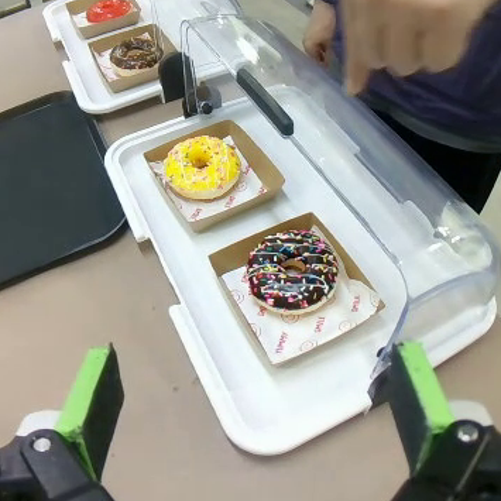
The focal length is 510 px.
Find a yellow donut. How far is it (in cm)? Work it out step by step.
Position in the image: (201, 165)
Opposite edges: (164, 167), (240, 167)
Apparent size = 240 - 164 = 76 px
Actual size: about 9.5 cm
Distance from the camera = focal length * actual size / apparent size = 510 * 9.5 / 76 = 63.8 cm
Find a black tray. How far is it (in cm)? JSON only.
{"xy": [26, 201], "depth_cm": 68.9}
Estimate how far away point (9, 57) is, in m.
1.005
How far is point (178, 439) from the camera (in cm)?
43.6
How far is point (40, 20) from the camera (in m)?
1.090
